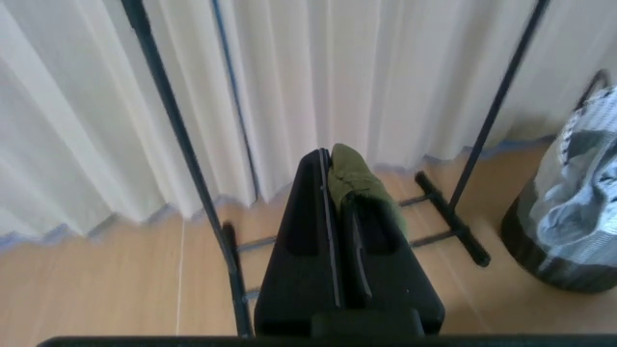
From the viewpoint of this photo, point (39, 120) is 33 inches away.
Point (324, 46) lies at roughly 34 inches from the camera.
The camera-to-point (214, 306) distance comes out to 36 inches.
